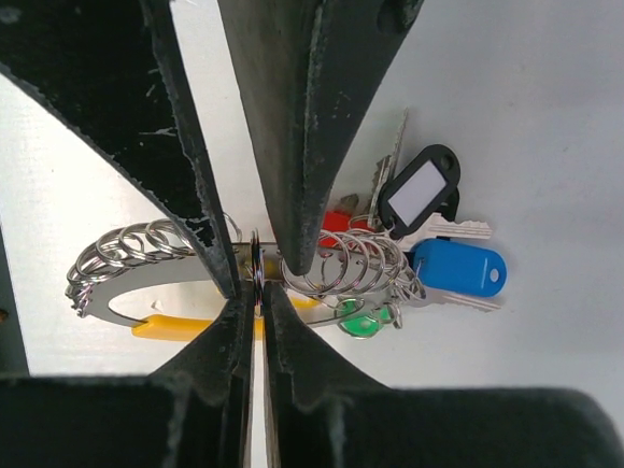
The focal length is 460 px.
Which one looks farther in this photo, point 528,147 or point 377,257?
point 528,147

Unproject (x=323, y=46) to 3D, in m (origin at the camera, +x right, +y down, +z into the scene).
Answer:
(0.001, -0.025, 0.063)

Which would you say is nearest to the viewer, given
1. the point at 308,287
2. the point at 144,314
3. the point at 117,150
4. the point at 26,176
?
the point at 117,150

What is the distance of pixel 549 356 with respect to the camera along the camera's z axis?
0.809ft

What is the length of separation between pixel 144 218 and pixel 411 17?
0.555 feet

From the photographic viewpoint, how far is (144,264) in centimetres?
13.8

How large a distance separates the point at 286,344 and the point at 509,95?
0.543 ft

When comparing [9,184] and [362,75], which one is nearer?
[362,75]

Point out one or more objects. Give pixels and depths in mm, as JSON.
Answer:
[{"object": "yellow-handled clip", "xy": [171, 325], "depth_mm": 209}]

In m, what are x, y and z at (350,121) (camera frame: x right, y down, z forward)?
(0.006, -0.019, 0.081)

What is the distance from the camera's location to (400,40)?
0.070 meters

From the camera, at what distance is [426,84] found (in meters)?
0.202

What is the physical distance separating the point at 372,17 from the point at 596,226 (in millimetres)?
207

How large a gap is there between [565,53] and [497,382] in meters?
0.159

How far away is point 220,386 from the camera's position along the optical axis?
71 millimetres

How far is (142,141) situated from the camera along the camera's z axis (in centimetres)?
6.5

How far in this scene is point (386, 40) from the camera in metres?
0.068

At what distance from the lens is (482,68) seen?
0.203 meters
